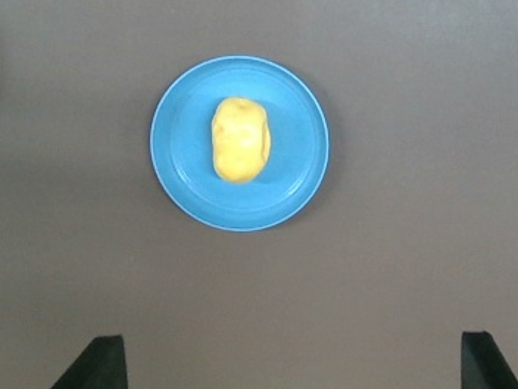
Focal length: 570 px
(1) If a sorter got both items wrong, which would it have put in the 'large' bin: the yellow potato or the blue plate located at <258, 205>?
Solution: The yellow potato
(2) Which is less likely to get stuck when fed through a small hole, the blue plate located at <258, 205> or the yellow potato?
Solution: The yellow potato
